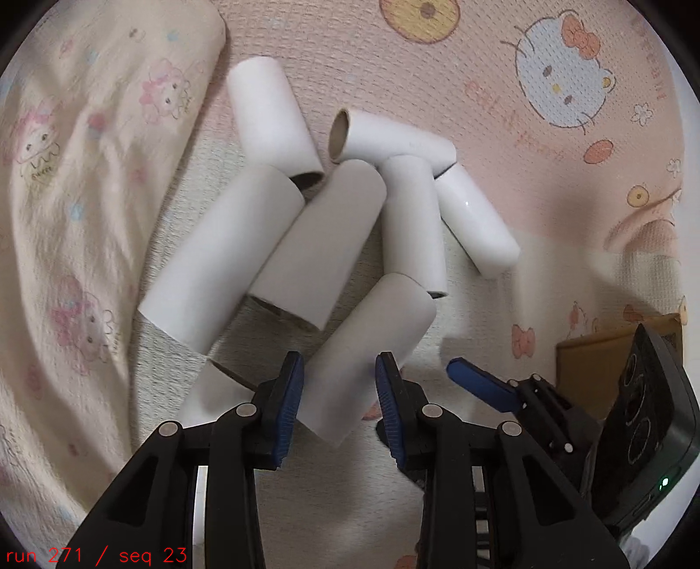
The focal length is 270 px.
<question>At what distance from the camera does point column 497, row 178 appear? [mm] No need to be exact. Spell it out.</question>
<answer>Two hundred sixty-nine millimetres.</answer>
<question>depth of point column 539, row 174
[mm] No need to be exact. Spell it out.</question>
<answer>Two hundred seventy-six millimetres.</answer>
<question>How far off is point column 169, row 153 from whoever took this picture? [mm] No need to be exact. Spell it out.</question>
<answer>One hundred twenty-three millimetres.</answer>
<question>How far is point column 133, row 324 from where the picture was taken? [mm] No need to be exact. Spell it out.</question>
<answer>One hundred eighteen millimetres.</answer>
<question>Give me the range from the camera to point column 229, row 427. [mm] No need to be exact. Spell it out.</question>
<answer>Sixty-eight millimetres.</answer>
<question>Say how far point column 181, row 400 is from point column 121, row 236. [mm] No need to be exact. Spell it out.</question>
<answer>Ninety-five millimetres.</answer>
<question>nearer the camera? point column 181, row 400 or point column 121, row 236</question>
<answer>Point column 121, row 236.</answer>
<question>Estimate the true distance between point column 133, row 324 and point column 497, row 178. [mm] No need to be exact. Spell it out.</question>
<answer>Three hundred seventy-five millimetres.</answer>
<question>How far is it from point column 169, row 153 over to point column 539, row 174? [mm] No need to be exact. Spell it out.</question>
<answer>Four hundred eighteen millimetres.</answer>
